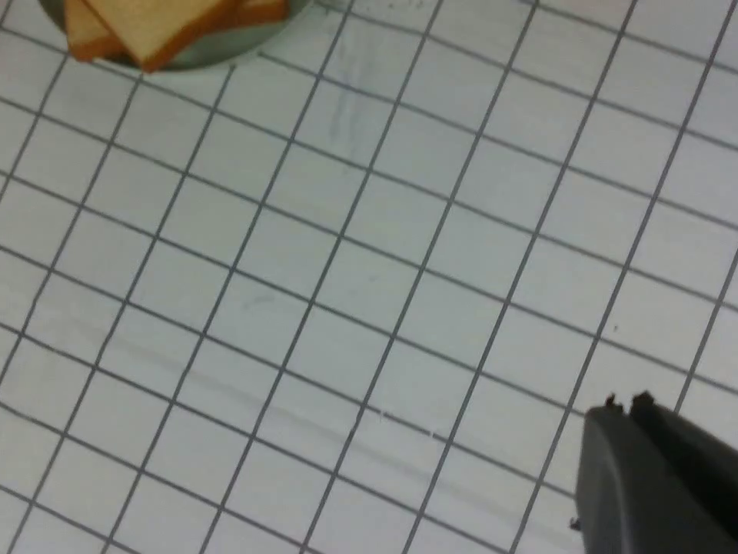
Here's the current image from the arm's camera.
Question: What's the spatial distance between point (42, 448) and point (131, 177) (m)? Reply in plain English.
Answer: Best guess: 0.158 metres.

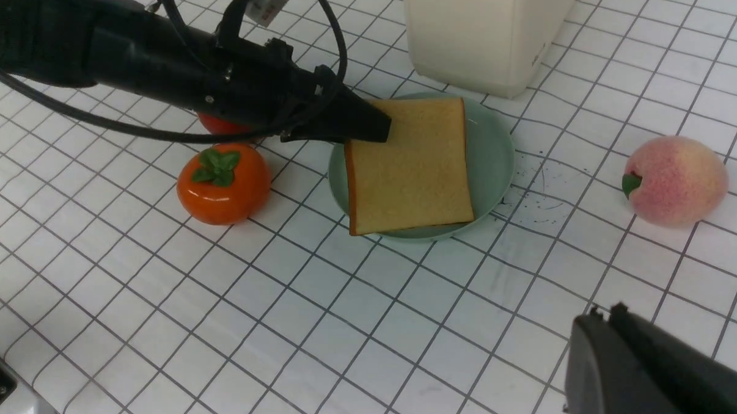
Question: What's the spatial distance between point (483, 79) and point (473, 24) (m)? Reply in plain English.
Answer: Best guess: 0.067 metres.

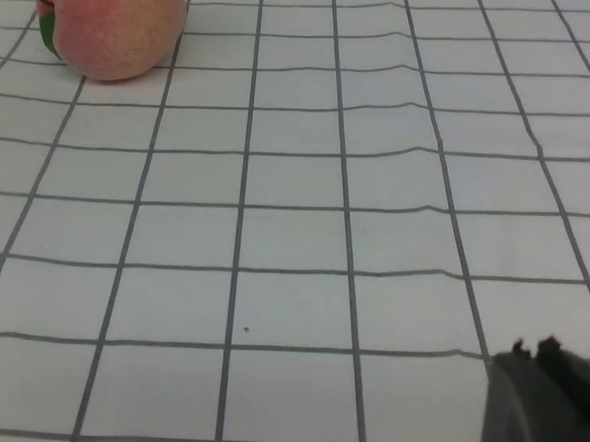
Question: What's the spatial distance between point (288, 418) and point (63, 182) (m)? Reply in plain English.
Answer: Best guess: 0.164 metres.

